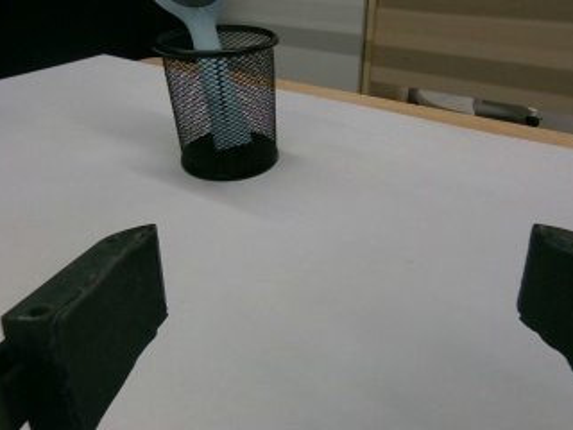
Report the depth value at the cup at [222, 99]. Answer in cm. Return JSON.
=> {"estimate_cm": 27.5}
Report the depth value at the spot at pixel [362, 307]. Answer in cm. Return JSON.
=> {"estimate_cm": 20.3}
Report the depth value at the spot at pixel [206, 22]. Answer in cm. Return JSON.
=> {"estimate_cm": 30.0}
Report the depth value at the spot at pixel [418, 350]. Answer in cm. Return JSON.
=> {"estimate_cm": 18.1}
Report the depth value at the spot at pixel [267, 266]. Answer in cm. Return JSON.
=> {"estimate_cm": 23.1}
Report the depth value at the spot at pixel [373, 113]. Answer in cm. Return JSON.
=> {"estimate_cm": 42.1}
